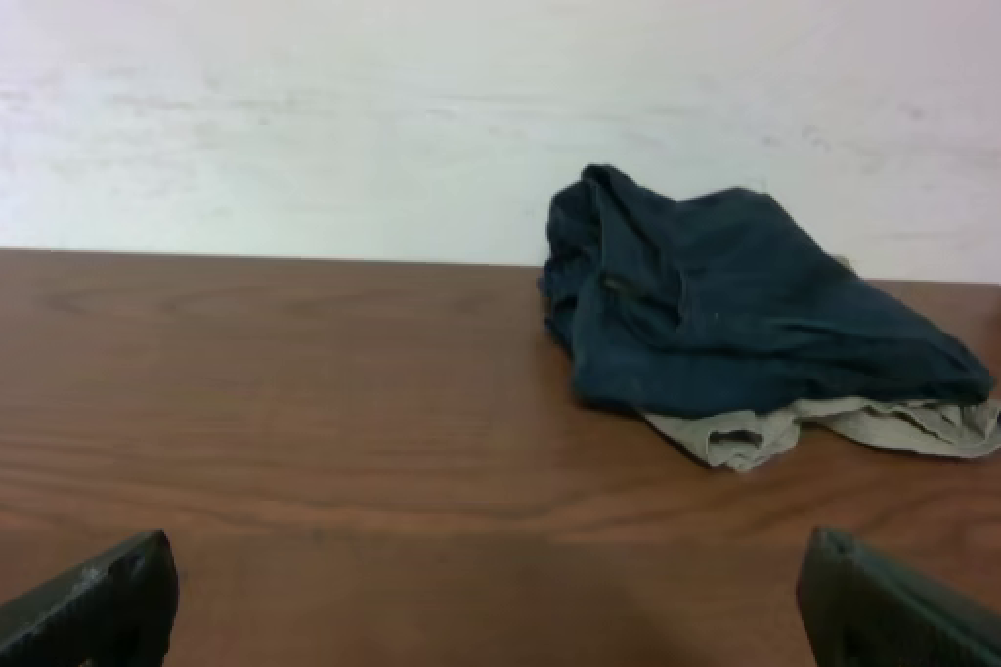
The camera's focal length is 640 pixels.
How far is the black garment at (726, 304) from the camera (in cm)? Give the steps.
Real size ≈ 27.7 cm
Endpoints: (542, 275), (957, 341)
Size in the image = √((957 - 542)² + (341 - 275)²) = 420 px
Depth = focal length × real size / size in the image = 640 × 27.7 / 420 = 42.2 cm
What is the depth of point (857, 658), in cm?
8.3
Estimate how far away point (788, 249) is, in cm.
49.2
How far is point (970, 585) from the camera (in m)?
0.308
